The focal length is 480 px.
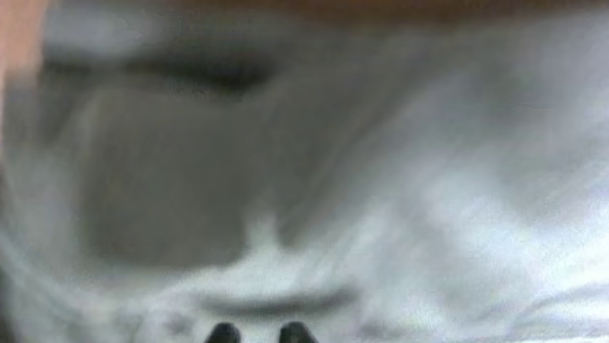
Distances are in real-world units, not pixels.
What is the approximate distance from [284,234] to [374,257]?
3.0cm

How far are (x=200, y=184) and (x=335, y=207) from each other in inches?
1.64

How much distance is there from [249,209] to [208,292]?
0.031 m

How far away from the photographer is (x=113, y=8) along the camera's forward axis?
0.415ft

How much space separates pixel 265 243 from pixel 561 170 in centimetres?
9.5

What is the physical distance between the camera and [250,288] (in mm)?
151

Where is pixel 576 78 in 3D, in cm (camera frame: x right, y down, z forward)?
(8.0, -2.8, 14.7)

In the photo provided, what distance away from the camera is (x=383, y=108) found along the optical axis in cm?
14.3

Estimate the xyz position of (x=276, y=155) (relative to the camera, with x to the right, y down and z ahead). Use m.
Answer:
(-0.009, -0.005, 0.143)

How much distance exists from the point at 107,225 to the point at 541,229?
0.136 m

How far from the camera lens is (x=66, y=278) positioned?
0.140m

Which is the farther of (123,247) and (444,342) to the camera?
(444,342)

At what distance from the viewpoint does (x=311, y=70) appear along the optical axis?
138mm

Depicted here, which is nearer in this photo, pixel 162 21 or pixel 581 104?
pixel 162 21

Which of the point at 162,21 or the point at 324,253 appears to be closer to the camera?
the point at 162,21

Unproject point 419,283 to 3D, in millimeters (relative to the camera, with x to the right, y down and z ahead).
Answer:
(37, 37, 158)

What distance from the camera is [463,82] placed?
0.144 metres

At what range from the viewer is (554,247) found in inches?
6.31

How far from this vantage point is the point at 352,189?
0.482ft

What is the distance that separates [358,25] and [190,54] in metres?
0.048

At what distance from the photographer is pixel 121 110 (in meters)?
0.132
